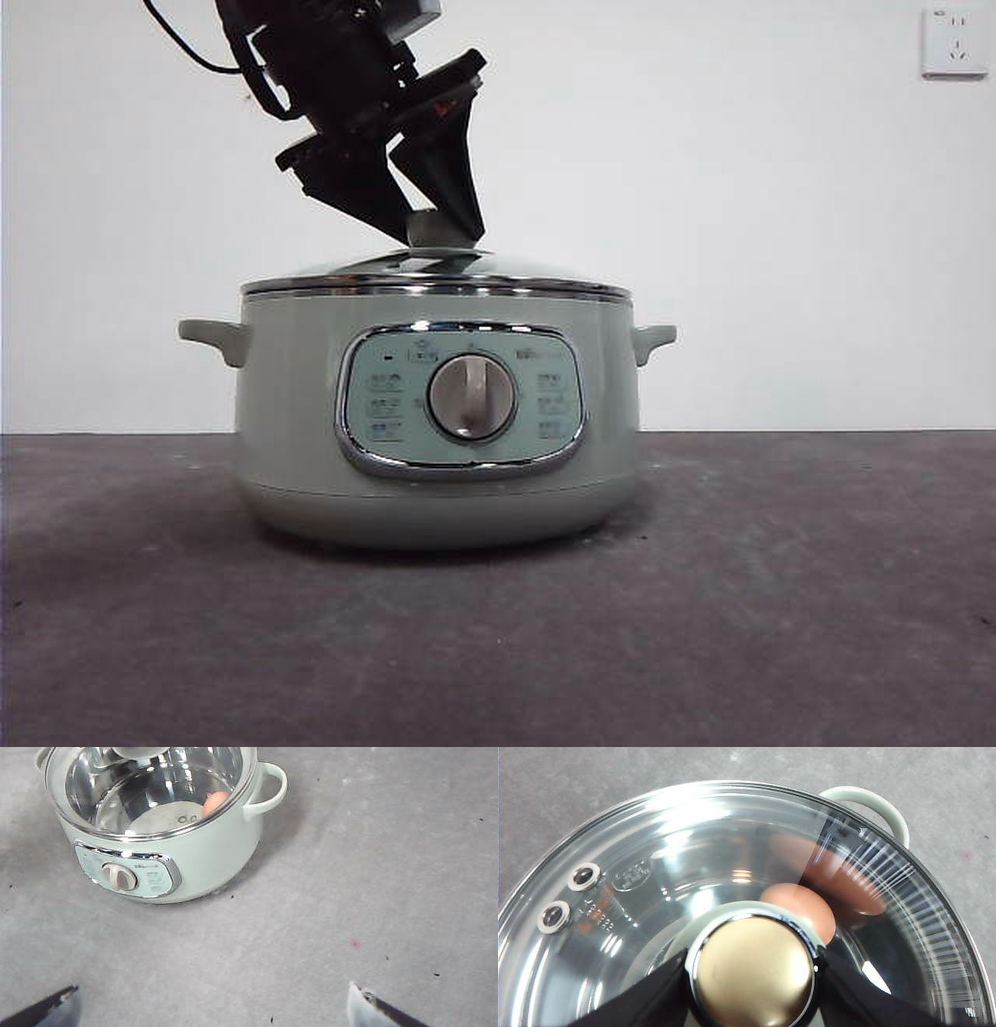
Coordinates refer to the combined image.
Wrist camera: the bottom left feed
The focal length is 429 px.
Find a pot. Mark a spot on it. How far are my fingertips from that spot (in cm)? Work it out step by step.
Where the fingertips would meet: at (223, 997), depth ≈ 13.4 cm
Pot: at (198, 863), depth ≈ 46.4 cm
Ahead = object depth - fingertip depth = 46.4 - 13.4 = 33.0 cm
Right of the fingertips ≈ -2.7 cm
Down from the fingertips ≈ -8.1 cm
Total distance = √(ahead² + right² + down²) = √(33.0² + (-2.7)² + (-8.1)²) = 34.1 cm
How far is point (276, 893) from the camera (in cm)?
53.5
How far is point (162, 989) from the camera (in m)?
0.483
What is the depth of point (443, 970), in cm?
46.2
